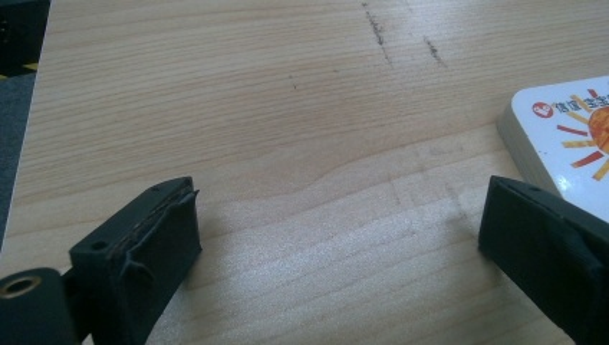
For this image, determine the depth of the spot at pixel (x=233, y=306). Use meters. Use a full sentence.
The distance from the camera to the spot at pixel (x=233, y=306) comes out to 0.091 metres.
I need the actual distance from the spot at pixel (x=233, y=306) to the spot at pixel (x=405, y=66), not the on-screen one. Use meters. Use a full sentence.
The spot at pixel (x=233, y=306) and the spot at pixel (x=405, y=66) are 0.114 metres apart.
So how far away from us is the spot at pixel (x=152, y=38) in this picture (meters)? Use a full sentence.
The distance from the camera to the spot at pixel (x=152, y=38) comes out to 0.144 metres.
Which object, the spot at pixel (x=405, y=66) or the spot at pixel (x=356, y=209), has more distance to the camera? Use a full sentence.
Depth comparison of the spot at pixel (x=405, y=66) and the spot at pixel (x=356, y=209): the farther is the spot at pixel (x=405, y=66).
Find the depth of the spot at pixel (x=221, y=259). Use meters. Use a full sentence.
The photo places the spot at pixel (x=221, y=259) at a depth of 0.097 metres.
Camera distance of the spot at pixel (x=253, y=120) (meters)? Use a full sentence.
The estimated depth of the spot at pixel (x=253, y=120) from the camera is 0.122 metres.
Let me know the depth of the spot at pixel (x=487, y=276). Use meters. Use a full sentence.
The photo places the spot at pixel (x=487, y=276) at a depth of 0.094 metres.
